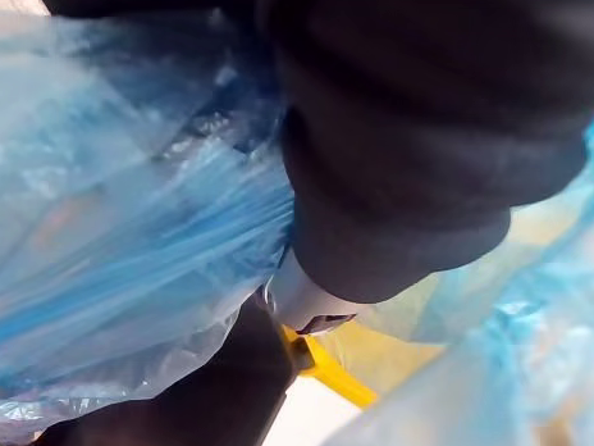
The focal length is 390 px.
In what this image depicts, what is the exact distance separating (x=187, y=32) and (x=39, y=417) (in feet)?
0.521

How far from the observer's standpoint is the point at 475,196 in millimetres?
88

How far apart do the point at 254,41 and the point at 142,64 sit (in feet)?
0.101

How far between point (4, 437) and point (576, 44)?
0.234 meters

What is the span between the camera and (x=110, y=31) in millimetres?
85

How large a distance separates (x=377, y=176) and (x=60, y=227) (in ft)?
0.340

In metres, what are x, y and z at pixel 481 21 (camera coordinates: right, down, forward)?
(0.036, -0.040, 0.079)

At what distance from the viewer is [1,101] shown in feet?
0.347

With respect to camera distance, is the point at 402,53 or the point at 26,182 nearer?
the point at 402,53

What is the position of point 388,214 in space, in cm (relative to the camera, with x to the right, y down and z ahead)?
(2.4, -0.2, 10.2)

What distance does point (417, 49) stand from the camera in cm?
8.8

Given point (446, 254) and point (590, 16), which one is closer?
point (590, 16)

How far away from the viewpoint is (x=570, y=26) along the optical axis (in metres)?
0.072

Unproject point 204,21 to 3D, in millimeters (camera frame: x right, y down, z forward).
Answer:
(-21, -45, 92)

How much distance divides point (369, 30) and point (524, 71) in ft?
0.111

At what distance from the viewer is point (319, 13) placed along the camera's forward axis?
9.5 centimetres

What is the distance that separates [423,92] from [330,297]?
0.062 meters

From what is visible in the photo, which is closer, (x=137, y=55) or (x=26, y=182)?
(x=137, y=55)

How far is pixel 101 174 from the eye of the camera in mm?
127

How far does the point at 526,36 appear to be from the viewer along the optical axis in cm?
7.7

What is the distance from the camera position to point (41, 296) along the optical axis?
128mm
